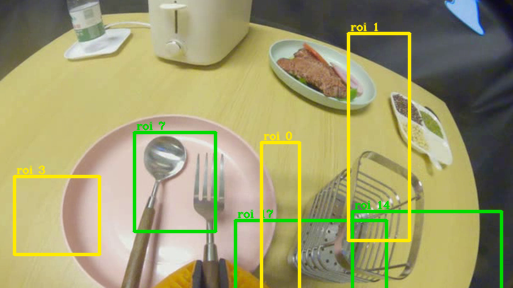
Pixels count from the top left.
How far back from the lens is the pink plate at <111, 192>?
~20.0 cm.
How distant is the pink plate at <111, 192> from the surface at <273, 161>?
~18.6 cm.
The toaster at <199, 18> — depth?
~27.6 cm.
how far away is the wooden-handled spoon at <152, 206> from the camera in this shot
~18.9 cm.
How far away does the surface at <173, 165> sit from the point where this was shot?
~22.9 cm.
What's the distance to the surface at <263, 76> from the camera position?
~37.5 cm.
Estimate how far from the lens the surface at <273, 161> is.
~27.2 cm.
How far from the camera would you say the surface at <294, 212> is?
~23.6 cm.
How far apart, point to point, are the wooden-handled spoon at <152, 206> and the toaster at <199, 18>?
~28.6 cm.
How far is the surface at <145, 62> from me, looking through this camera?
~35.7 cm.
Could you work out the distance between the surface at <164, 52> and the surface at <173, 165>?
~23.5 cm.
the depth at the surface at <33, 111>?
~25.4 cm.
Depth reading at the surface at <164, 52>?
~33.3 cm.
